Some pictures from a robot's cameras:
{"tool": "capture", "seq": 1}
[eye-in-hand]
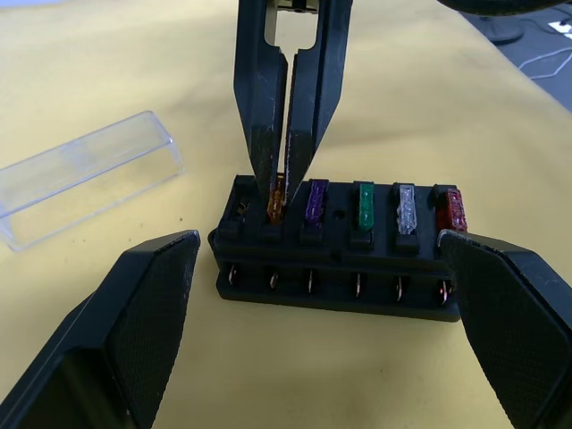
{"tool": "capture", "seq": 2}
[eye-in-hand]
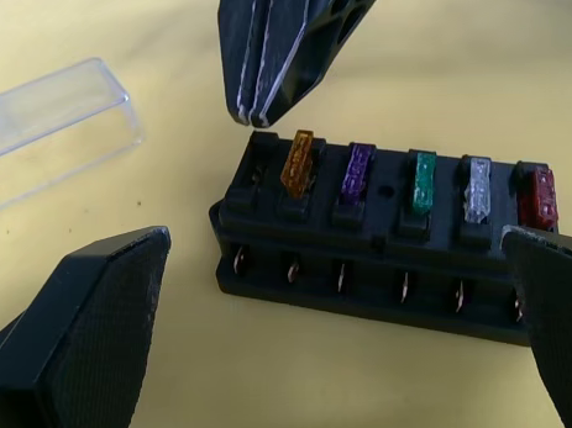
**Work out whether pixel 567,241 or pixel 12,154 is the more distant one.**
Pixel 12,154.

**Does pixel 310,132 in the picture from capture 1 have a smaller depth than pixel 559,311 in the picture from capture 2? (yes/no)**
No.

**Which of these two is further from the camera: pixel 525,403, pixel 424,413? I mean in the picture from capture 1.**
Pixel 424,413.

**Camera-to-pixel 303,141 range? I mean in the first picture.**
~119 mm.

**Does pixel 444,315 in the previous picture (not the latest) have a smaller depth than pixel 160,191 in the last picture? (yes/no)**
Yes.

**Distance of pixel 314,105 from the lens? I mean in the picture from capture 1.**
~113 mm.

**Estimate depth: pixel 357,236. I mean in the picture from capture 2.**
~133 mm.

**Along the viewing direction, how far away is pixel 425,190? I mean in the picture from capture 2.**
~135 mm.

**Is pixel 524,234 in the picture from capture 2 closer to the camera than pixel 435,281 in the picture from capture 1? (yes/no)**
Yes.

